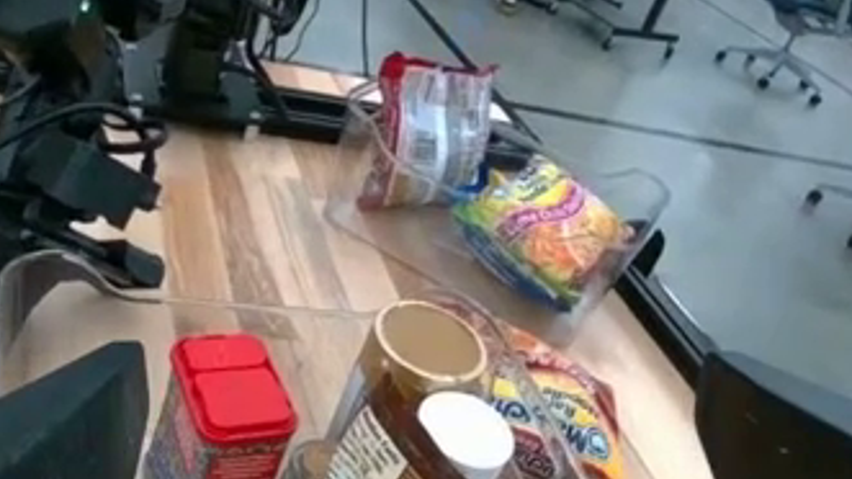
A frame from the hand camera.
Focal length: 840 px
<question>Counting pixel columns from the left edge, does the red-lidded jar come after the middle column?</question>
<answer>no</answer>
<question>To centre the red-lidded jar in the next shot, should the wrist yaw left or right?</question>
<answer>left</answer>
